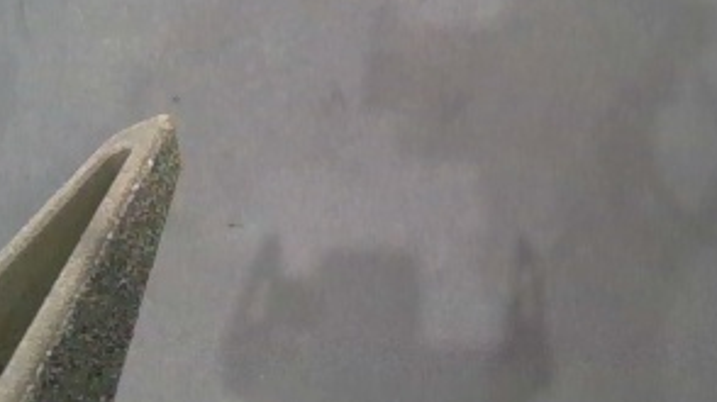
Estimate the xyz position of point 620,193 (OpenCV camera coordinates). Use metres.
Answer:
(0.112, -0.003, 0.331)

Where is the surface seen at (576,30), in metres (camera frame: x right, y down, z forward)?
(0.094, -0.074, 0.333)

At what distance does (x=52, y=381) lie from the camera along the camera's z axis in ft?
0.272

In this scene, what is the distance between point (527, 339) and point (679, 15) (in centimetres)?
15.5

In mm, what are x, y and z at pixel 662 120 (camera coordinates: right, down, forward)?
(131, -35, 331)

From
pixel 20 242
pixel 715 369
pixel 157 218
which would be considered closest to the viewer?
pixel 20 242

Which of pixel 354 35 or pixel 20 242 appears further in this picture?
pixel 354 35

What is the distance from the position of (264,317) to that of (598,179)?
0.497ft

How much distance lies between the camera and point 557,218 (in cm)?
33.0

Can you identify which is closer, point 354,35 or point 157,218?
point 157,218

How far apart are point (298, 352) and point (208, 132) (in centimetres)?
9.8

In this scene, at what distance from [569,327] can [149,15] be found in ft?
0.716

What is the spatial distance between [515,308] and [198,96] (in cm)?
15.9

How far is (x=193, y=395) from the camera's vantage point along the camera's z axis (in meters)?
0.328

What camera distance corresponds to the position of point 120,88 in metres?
0.332

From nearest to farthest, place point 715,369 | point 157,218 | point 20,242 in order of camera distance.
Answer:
1. point 20,242
2. point 157,218
3. point 715,369

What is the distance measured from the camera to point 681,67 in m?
0.332

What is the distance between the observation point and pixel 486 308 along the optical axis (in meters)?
0.329

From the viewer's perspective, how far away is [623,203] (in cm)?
33.0

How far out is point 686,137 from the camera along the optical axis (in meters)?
0.331

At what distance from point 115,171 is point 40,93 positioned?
24.2cm

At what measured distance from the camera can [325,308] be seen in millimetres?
329
